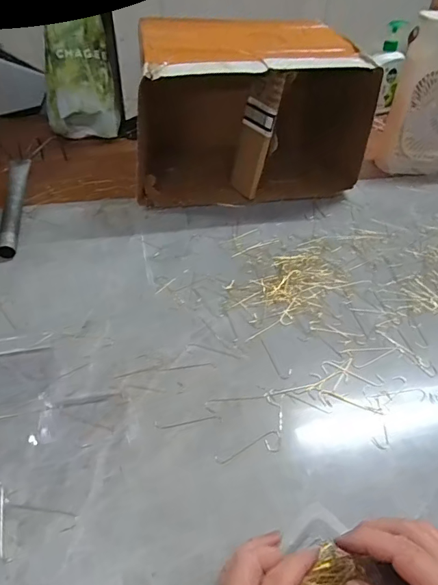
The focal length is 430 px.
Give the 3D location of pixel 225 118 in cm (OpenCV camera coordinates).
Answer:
(1.1, -30.3, 74.0)

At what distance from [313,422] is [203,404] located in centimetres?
10.7

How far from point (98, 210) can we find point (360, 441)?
497mm

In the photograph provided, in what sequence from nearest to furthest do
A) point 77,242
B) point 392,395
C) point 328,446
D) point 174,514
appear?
point 174,514
point 328,446
point 392,395
point 77,242

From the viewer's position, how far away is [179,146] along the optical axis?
2.516ft

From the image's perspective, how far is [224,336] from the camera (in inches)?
19.05

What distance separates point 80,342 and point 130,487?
0.574ft

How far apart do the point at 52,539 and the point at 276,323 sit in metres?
0.301

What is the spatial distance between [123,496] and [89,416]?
84 millimetres

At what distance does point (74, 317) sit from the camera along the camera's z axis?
19.57 inches

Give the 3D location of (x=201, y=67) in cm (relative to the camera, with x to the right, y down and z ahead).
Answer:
(-2.3, -29.0, 54.9)

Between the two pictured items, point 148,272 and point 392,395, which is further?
point 148,272

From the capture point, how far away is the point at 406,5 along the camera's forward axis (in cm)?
97.4

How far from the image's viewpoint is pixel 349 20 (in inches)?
38.49

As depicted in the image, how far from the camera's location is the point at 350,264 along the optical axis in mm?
586

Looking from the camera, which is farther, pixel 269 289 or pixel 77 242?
pixel 77 242

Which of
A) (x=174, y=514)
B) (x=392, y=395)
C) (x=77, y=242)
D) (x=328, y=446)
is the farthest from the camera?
(x=77, y=242)

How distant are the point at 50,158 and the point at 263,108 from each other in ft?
1.382

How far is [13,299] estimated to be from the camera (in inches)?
20.46

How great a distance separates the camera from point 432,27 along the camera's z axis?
2.159 ft

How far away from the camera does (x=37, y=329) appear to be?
1.580 feet

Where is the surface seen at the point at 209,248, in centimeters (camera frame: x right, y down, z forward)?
(-1.3, -6.2, 59.9)

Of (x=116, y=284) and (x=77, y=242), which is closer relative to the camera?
(x=116, y=284)
